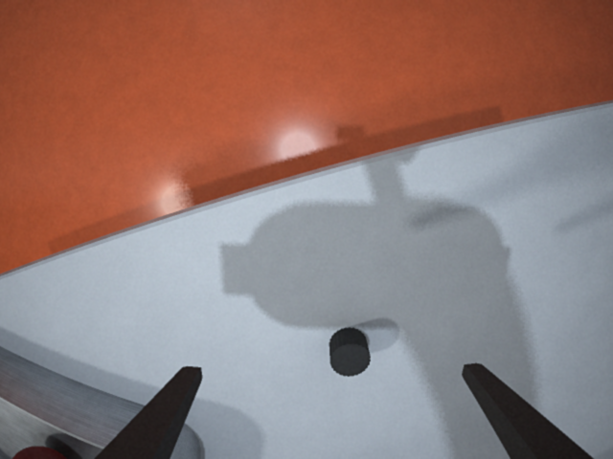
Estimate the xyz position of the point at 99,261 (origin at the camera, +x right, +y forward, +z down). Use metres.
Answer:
(-0.116, 0.177, 0.018)

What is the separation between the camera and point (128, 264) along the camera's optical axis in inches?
6.94

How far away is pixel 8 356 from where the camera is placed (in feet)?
0.631

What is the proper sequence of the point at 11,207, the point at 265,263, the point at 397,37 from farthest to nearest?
1. the point at 11,207
2. the point at 397,37
3. the point at 265,263

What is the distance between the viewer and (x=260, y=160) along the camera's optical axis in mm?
1092

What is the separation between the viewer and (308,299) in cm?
17.8

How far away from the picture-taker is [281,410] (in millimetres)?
196

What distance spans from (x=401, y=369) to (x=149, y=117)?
3.736 feet

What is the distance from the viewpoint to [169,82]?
103.6 centimetres

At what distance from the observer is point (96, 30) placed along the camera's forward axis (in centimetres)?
98.6

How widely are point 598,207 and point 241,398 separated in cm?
24.1

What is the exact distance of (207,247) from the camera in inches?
6.80

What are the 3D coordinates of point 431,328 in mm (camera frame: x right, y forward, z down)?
(68, 181, 53)

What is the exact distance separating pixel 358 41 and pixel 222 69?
17.06 inches

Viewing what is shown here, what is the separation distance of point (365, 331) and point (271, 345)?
0.166 feet

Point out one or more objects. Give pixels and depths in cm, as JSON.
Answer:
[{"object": "cap", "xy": [349, 352], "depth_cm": 16.6}, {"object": "tray", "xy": [23, 388], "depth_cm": 17.1}]

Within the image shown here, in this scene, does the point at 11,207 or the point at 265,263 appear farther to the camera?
the point at 11,207
